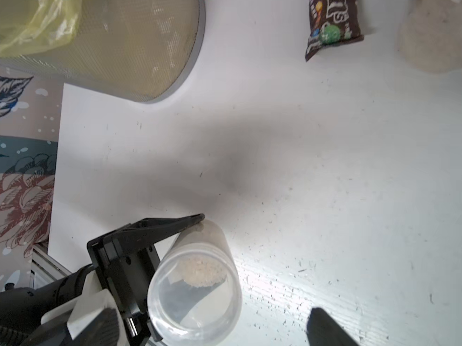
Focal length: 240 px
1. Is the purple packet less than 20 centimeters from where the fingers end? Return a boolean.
False
